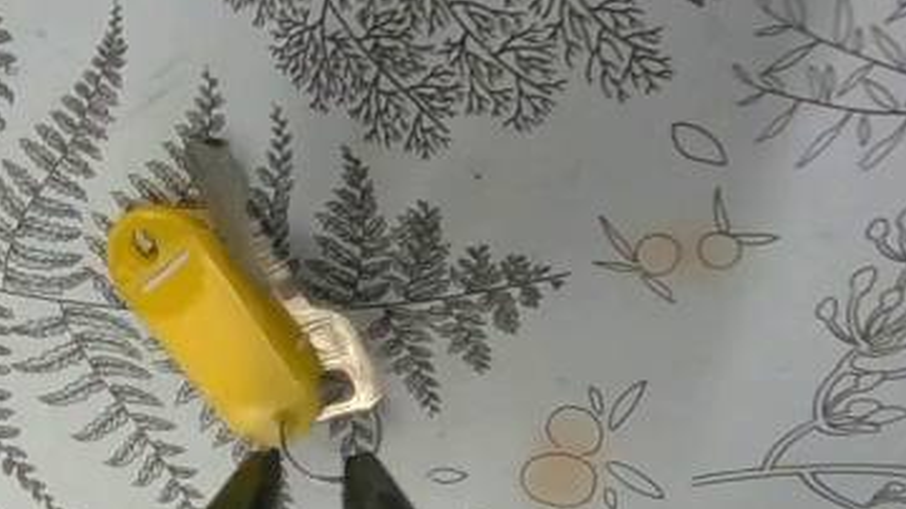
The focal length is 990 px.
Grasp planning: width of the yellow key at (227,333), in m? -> My estimate is 0.019 m.
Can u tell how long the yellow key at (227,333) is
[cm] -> 4.6 cm or so.
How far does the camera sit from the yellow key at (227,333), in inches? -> 6.4 in, roughly.
